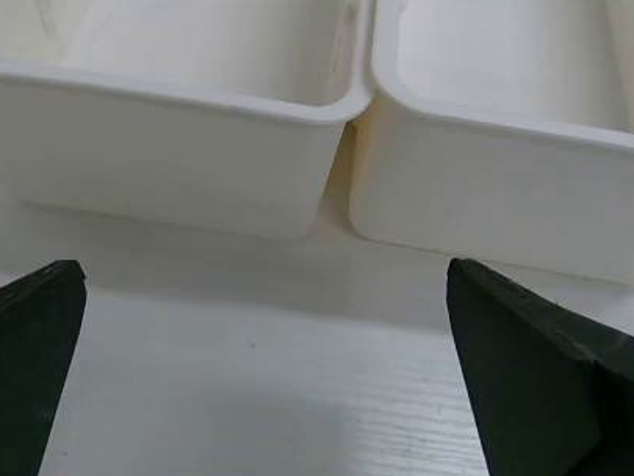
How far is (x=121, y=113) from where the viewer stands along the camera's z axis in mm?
165

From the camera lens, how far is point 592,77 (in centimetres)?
28.6

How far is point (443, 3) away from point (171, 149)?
181mm

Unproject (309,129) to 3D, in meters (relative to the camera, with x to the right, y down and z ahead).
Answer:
(-0.002, -0.028, 0.159)

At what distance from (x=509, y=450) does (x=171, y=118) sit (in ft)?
0.374

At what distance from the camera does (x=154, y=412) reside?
198 mm

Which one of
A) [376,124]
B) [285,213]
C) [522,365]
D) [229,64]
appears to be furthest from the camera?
[229,64]

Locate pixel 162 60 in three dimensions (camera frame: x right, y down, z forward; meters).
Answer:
(-0.070, -0.080, 0.267)

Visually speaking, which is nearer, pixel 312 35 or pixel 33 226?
pixel 33 226

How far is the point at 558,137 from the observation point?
158 mm

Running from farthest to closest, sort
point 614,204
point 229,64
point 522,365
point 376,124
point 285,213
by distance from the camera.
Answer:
1. point 229,64
2. point 285,213
3. point 614,204
4. point 376,124
5. point 522,365

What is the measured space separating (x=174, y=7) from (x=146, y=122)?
0.141 metres

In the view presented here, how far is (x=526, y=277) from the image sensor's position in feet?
0.780

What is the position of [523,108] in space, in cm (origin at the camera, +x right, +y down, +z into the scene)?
(9.1, -5.7, 27.2)

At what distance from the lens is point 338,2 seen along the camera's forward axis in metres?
0.295

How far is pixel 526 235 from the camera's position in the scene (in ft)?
0.714

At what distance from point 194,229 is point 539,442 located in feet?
0.518

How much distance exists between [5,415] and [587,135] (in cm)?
14.7

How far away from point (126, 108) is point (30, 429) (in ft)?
0.276

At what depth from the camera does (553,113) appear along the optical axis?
0.895 ft

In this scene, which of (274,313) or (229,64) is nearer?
(274,313)

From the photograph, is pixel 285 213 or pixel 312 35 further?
pixel 312 35

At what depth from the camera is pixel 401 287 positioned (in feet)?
0.749
